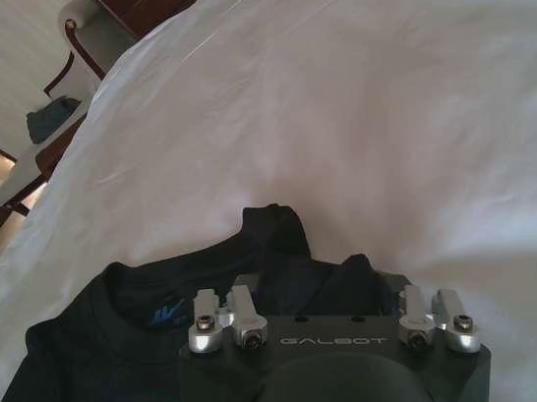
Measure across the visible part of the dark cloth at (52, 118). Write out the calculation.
Real span ≈ 42.2 cm
Opposite edges: (29, 130), (77, 106)
Apparent span = √((77 − 29)² + (130 − 106)²) = 54 px
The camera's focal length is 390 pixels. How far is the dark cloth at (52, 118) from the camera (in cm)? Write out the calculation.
Distance from the camera = focal length × real span / apparent span = 390 × 42.2 / 54 = 304.8 cm
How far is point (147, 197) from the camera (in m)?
0.442
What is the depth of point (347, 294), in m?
0.197
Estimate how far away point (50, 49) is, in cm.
310.8
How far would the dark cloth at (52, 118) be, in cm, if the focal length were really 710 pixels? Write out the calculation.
Distance from the camera = focal length × real span / apparent span = 710 × 42.2 / 54 = 554.9 cm
